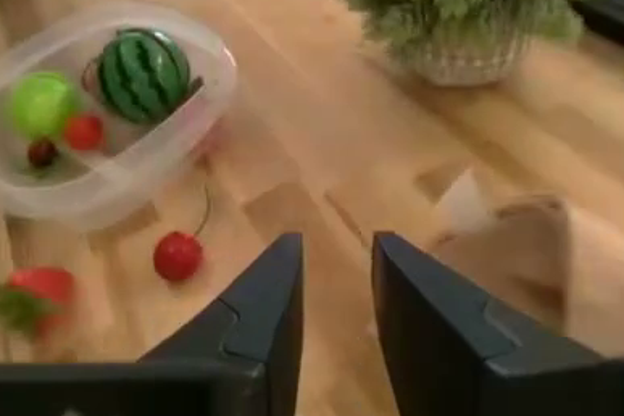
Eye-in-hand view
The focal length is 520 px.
If the arm swaps the places of the strawberry at pixel (28,305) and the red cherry at pixel (178,250), which way does the strawberry at pixel (28,305) travel in the image, left or right? -> Right.
Suppose the red cherry at pixel (178,250) and the strawberry at pixel (28,305) switched positions. On which side of the red cherry at pixel (178,250) would the strawberry at pixel (28,305) then be, left or right? -> Right.
